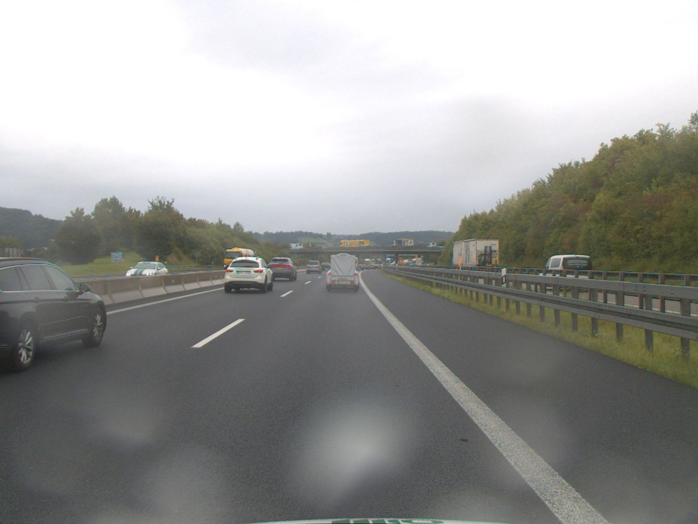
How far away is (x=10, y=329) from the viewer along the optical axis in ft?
29.6

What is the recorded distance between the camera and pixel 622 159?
6917 centimetres

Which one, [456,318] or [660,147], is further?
[660,147]

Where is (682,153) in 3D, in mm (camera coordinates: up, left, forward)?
(8200, -26416, 55780)

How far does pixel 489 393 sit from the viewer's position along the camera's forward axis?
27.0 feet

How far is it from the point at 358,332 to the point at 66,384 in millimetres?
7750

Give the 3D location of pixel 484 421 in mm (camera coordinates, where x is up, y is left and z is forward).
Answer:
(-1474, -1308, 6830)

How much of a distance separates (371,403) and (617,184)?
66.8m

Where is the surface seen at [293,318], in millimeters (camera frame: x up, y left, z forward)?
(-1426, 1478, 18698)

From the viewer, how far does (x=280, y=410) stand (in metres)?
7.22

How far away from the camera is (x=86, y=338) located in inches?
457

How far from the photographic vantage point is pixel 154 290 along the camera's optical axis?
91.9 ft

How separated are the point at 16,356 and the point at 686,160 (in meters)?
57.0

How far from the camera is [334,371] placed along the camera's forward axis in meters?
9.78

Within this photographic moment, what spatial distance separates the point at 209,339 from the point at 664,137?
59525 millimetres

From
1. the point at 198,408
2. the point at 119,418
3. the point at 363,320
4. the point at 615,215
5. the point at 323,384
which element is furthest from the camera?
the point at 615,215

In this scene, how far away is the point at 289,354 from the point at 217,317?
7.55 m

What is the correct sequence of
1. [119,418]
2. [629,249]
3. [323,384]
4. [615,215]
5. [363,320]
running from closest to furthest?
1. [119,418]
2. [323,384]
3. [363,320]
4. [629,249]
5. [615,215]

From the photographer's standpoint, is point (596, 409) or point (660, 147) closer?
point (596, 409)

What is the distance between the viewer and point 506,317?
66.0 feet

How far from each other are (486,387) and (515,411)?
4.82 ft

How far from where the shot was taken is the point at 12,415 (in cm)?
700

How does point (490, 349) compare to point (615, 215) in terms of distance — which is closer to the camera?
point (490, 349)
